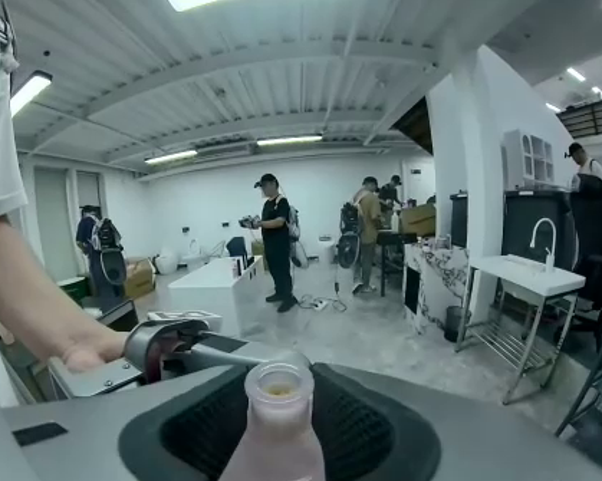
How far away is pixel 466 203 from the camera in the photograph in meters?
2.134

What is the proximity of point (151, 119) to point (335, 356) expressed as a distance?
418.8 cm

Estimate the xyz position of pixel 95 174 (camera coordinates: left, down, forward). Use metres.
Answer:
(4.508, -1.587, 3.571)

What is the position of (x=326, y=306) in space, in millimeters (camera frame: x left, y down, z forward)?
(-342, 851, 2722)

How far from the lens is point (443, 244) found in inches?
78.19

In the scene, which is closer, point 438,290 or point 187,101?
point 438,290

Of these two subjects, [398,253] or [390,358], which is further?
[398,253]

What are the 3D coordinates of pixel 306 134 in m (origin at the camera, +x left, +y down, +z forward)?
(-0.134, -2.102, 4.110)

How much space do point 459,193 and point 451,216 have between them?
0.933ft

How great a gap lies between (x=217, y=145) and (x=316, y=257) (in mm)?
3453

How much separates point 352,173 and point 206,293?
441.7 cm

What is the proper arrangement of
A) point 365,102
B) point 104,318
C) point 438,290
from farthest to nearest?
point 365,102, point 438,290, point 104,318

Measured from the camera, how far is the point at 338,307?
8.721 ft

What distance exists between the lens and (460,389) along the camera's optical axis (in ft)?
3.706

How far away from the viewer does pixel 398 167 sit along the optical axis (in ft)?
16.944

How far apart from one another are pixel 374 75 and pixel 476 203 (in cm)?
211.8

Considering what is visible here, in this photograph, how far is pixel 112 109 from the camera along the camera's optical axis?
7.190 feet

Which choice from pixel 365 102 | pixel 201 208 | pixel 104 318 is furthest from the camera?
pixel 201 208

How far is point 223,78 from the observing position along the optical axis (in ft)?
7.594

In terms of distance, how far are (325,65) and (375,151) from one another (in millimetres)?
3016

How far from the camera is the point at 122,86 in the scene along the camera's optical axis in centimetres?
180.3

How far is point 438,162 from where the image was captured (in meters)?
2.497
